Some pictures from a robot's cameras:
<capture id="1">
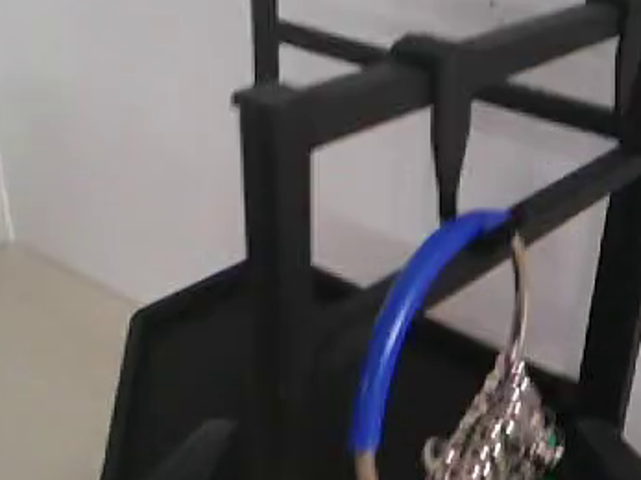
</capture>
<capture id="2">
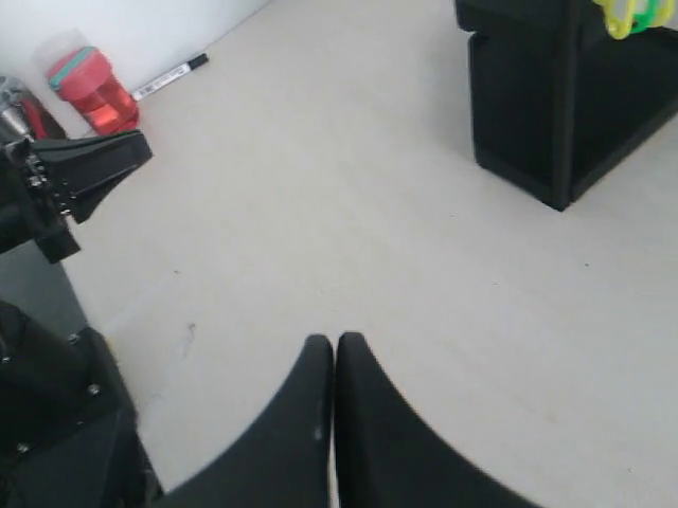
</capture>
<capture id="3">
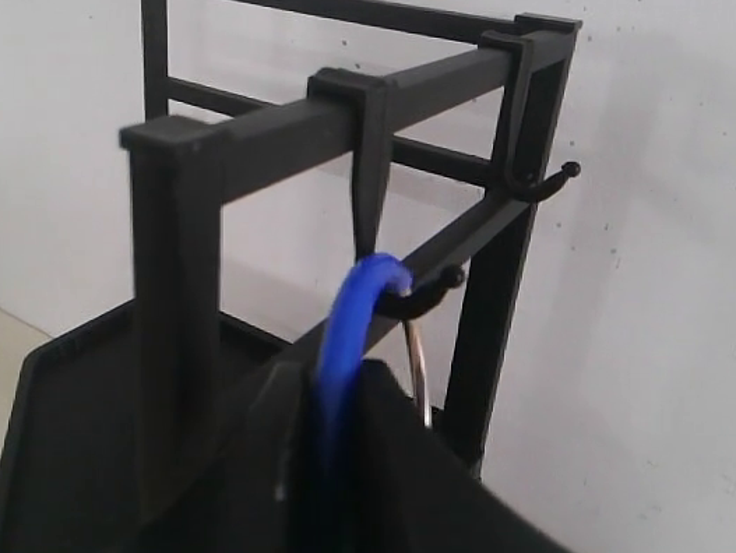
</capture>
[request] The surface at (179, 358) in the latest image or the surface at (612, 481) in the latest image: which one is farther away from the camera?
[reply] The surface at (612, 481) in the latest image.
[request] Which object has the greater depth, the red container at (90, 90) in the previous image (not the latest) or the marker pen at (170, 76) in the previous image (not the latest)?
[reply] The marker pen, I'd say.
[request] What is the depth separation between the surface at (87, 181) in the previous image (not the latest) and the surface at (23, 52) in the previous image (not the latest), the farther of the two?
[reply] 37.2 cm farther.
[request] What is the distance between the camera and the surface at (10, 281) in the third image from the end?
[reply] 90.4 cm or so.
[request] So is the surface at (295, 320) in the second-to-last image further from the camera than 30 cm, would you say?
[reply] Yes.
